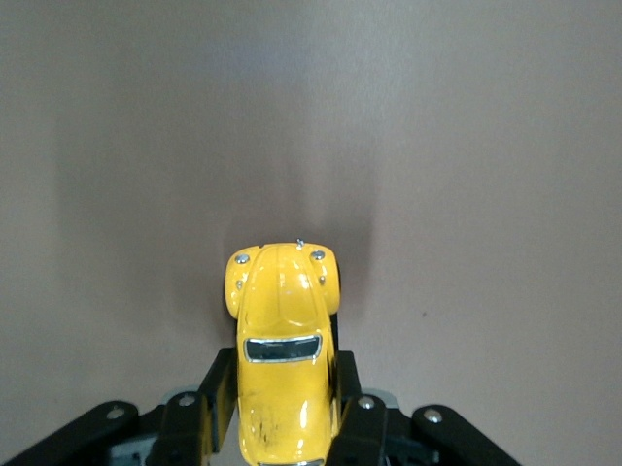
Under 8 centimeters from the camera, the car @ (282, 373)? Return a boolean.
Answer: False
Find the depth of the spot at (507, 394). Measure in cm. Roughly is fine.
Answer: Close to 18 centimeters.
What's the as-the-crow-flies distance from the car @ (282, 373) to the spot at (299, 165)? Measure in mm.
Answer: Just about 84 millimeters.
